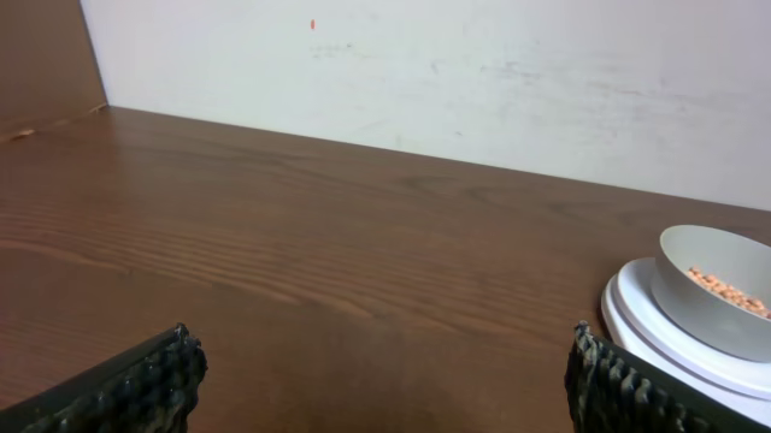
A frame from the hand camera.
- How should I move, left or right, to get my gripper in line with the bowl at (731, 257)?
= right
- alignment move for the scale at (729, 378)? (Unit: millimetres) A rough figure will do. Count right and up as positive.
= [236, -146]
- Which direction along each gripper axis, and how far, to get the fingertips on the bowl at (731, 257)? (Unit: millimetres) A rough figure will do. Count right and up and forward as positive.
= [295, -106, 213]
